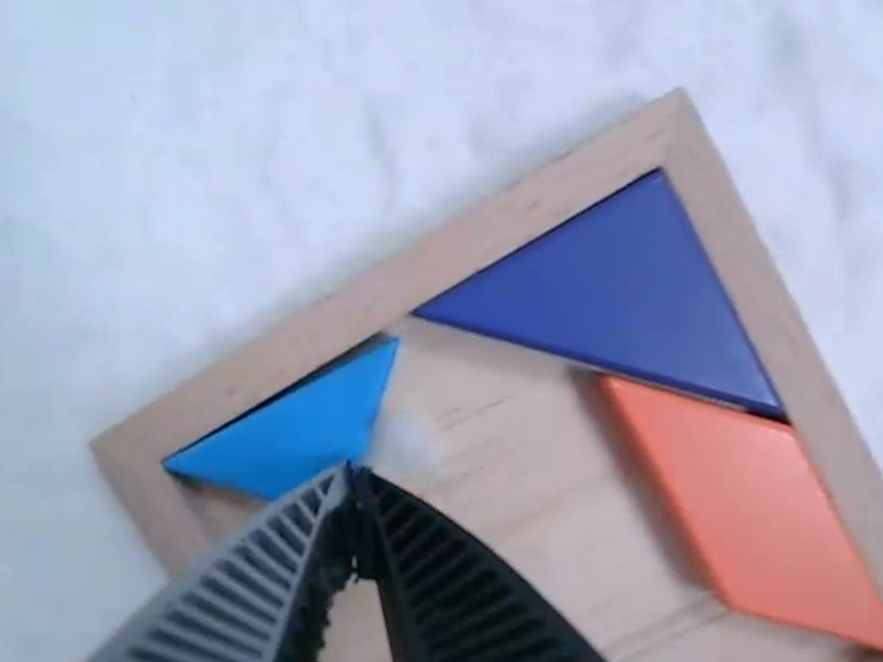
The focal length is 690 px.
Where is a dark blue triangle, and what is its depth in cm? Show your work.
Location: (609, 298)
Edges: (598, 366), (653, 171)
Span in pixels = sqrt((653 - 598)**2 + (366 - 171)**2) = 203 px
Actual span ~ 3.3 cm
Depth = focal length * actual span / span in pixels = 690 * 3.3 / 203 = 11.2 cm
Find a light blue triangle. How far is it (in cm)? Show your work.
Location: (298, 430)
Edges: (277, 397), (320, 471)
Span in pixels = sqrt((320 - 277)**2 + (471 - 397)**2) = 86 px
Actual span ~ 1.5 cm
Depth = focal length * actual span / span in pixels = 690 * 1.5 / 86 = 12.0 cm
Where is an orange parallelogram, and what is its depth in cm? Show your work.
Location: (748, 513)
Edges: (689, 542), (815, 473)
Span in pixels = sqrt((815 - 689)**2 + (542 - 473)**2) = 144 px
Actual span ~ 2.5 cm
Depth = focal length * actual span / span in pixels = 690 * 2.5 / 144 = 12.0 cm
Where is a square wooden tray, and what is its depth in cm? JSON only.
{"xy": [517, 212], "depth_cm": 11.4}
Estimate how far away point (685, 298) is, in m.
0.114
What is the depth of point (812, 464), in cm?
11.9
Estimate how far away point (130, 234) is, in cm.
12.4
